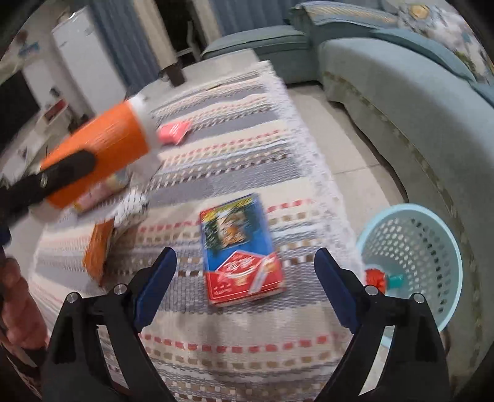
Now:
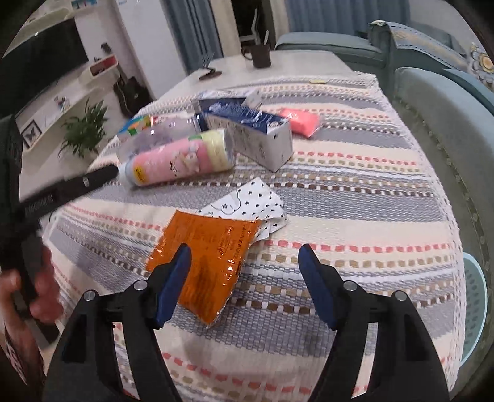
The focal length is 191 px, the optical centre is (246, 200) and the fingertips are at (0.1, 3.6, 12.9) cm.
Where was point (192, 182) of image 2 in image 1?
[107, 202]
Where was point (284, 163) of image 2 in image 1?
[155, 172]
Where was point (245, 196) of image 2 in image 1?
[126, 203]
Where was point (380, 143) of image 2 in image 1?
[244, 125]
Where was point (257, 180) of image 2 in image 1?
[133, 190]
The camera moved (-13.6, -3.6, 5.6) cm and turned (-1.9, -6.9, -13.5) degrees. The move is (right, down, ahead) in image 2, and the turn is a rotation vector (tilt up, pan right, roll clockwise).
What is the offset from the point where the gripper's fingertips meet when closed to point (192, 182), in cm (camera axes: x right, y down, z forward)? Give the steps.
In image 1: (107, 202)
Lens distortion: too large to triangulate
Depth ≈ 23.7 cm
Right of the camera ≈ -6.9 cm
Down from the camera ≈ -2.3 cm
Offset = (right, down, depth) - fingertips = (-6.9, -2.3, 23.7) - (0.1, 3.6, 12.9) = (-7.0, -5.9, 10.8) cm
Would closing now pinch that exact spot? no
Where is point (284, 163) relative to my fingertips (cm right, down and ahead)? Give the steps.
In image 1: (155, 172)
Lens distortion: too large to triangulate
Depth ≈ 22.2 cm
Right of the camera = (x - centre x) × depth / focal length = (284 - 246) × 22.2 / 191 = 4.4 cm
Down from the camera = (y - centre y) × depth / focal length = (163 - 200) × 22.2 / 191 = -4.3 cm
Offset = (right, down, depth) - fingertips = (4.4, -4.3, 22.2) - (0.1, 3.6, 12.9) = (4.3, -7.9, 9.3) cm
Would closing now pinch that exact spot? no
